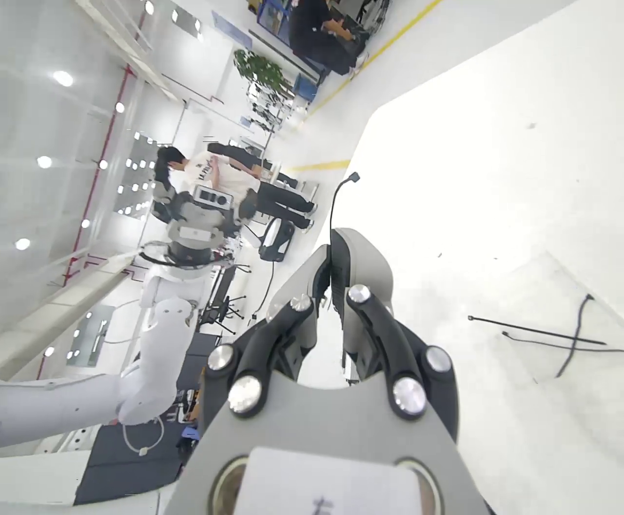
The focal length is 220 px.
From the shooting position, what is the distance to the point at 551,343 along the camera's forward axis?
0.210 meters

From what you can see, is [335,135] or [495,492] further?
[335,135]

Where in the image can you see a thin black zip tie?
[354, 177]

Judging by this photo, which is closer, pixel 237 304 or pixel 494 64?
pixel 494 64

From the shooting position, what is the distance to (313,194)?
3055mm

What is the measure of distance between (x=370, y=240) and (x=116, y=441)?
5.342m

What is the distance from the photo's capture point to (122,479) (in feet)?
10.763

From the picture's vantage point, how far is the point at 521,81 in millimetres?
318

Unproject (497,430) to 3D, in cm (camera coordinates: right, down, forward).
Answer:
(17.2, 19.6, 22.5)

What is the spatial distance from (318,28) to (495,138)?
390.8cm

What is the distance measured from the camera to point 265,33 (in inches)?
158.41

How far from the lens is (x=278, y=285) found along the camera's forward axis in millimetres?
3066

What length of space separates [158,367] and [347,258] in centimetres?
52.1

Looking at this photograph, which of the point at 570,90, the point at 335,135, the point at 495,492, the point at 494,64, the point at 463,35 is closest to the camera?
the point at 495,492

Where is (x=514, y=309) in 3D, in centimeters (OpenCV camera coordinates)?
(20.5, 7.7, 24.2)

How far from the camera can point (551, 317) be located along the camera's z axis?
0.708ft

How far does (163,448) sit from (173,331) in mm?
5107

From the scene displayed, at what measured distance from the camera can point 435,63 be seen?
1.669 metres
